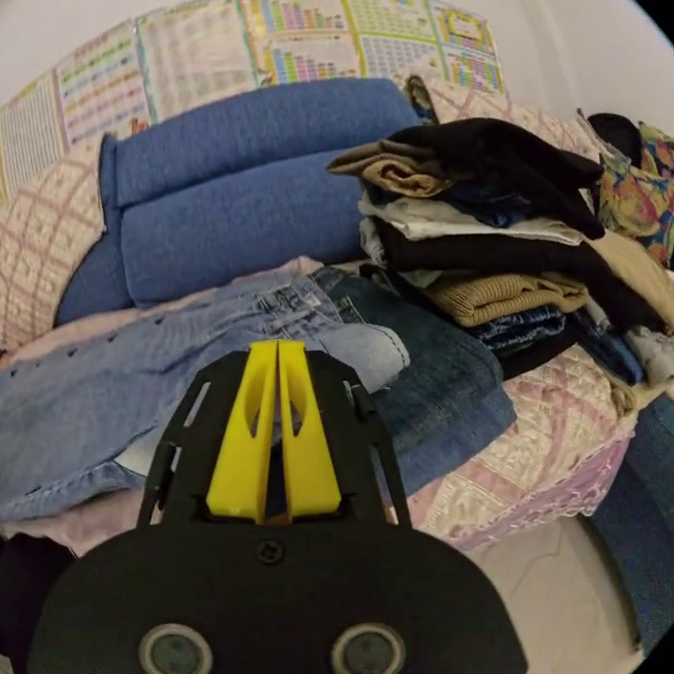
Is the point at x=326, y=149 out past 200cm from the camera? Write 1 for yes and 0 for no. 0
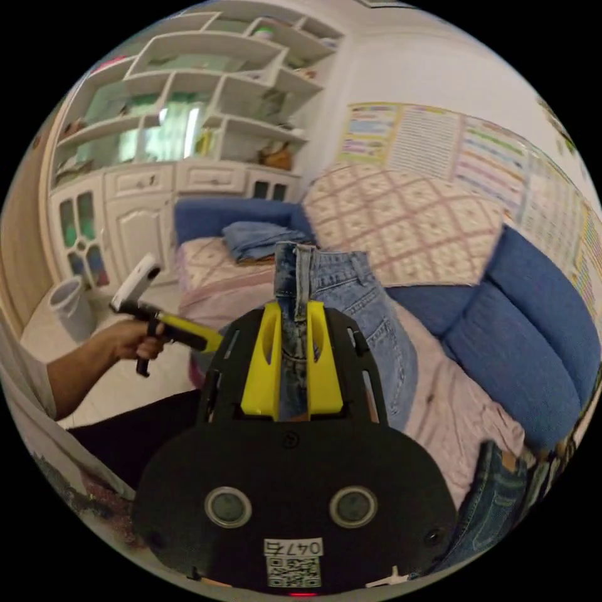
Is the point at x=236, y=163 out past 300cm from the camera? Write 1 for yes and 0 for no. 0
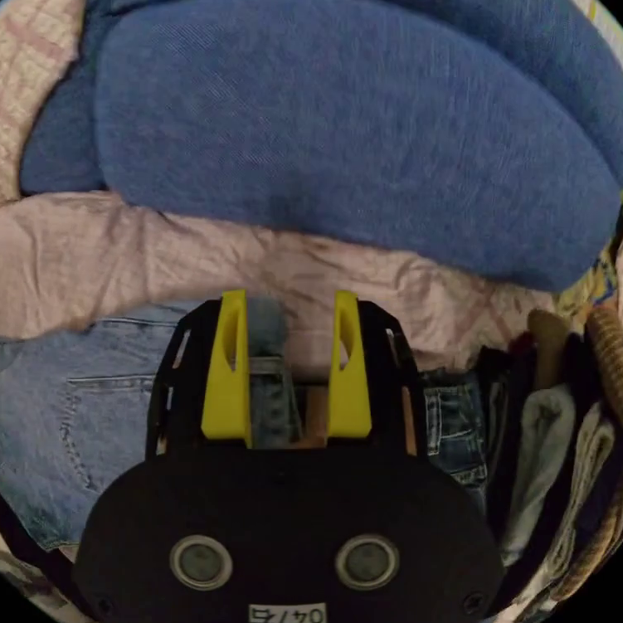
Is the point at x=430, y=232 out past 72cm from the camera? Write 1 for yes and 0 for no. 0
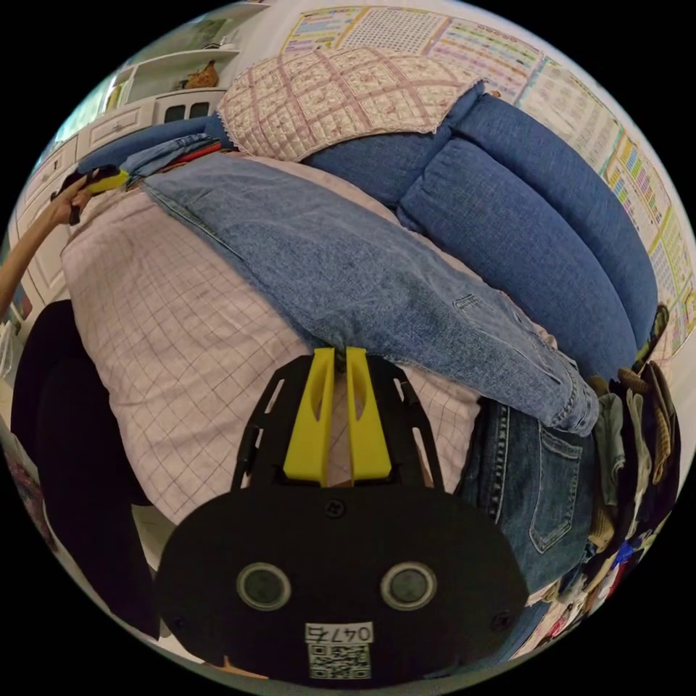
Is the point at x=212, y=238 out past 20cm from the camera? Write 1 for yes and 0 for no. 1
